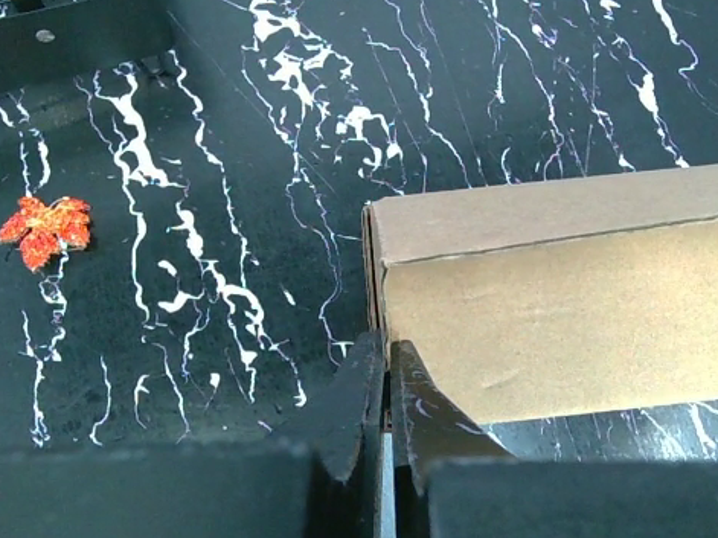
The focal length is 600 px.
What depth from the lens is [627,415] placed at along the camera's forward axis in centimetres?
33.0

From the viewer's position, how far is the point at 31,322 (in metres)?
0.327

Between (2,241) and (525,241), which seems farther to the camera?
(2,241)

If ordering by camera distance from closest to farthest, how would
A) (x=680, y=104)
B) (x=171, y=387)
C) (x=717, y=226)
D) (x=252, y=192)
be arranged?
1. (x=717, y=226)
2. (x=171, y=387)
3. (x=252, y=192)
4. (x=680, y=104)

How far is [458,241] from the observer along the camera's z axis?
156mm

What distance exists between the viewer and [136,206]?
0.345 metres

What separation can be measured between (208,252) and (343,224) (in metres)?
0.078

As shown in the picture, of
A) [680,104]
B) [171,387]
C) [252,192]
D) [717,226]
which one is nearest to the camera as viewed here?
[717,226]

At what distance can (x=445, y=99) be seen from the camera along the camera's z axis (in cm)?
36.9

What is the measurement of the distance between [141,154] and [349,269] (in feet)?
0.452

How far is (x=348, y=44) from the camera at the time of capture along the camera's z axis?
0.374 metres

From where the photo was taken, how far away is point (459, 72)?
37.4 cm

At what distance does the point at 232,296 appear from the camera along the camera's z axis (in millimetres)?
335

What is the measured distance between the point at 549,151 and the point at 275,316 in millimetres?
195

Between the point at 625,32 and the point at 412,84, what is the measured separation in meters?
0.153

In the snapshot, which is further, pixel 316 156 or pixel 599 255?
pixel 316 156

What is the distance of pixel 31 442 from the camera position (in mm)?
314

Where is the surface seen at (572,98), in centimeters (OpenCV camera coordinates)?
(13.7, -11.0, 37.3)

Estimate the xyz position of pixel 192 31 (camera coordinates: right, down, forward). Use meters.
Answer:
(-0.101, -0.146, 0.372)

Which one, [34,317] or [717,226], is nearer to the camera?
[717,226]

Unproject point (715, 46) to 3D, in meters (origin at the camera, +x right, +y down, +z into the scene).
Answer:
(0.243, -0.152, 0.388)

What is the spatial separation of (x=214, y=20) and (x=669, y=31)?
11.84 inches
